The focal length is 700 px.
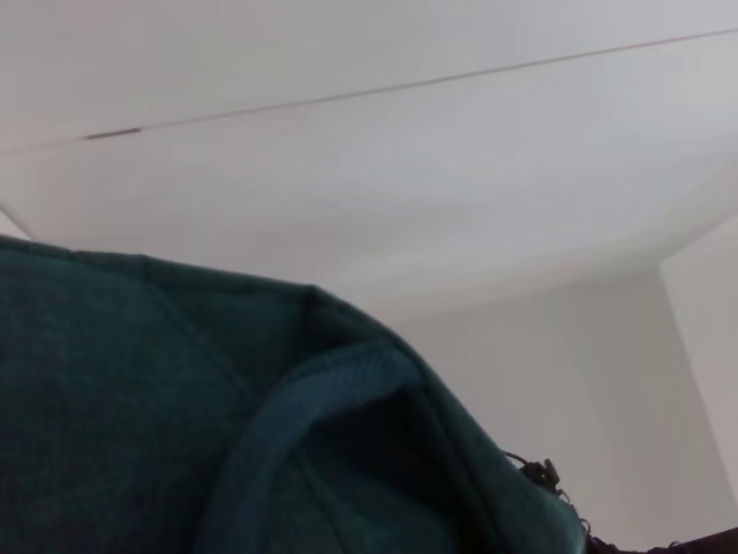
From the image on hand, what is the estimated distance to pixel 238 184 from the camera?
2.346ft

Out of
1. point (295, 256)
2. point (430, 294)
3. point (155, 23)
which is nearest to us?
point (155, 23)

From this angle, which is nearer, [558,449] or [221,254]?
[221,254]

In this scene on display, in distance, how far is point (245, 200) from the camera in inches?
29.84

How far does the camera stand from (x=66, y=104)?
0.516 metres

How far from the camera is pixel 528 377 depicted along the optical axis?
1769 mm

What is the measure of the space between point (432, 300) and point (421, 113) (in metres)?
0.922

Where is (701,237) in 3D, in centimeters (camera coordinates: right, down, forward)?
(76.1, -9.7, 158.8)

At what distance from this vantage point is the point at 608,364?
5.950 ft

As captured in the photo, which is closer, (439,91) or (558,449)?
(439,91)

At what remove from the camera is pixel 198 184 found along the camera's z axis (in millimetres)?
694

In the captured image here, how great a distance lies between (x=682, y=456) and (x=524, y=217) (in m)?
1.053

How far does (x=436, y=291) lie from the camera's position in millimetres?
1469

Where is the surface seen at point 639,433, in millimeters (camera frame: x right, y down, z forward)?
(700, 386, 1786)

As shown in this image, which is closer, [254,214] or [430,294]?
[254,214]

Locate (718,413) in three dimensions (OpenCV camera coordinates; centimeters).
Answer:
(90.5, 33.8, 179.7)

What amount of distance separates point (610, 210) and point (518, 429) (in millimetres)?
747

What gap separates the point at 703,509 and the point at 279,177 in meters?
1.560

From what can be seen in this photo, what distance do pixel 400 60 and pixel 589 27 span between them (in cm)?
16.3

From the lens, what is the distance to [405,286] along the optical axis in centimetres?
135.1

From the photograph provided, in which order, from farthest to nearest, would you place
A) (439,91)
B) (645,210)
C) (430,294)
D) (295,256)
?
(430,294)
(645,210)
(295,256)
(439,91)

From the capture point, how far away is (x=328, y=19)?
1.618 feet

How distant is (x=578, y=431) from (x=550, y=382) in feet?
0.441
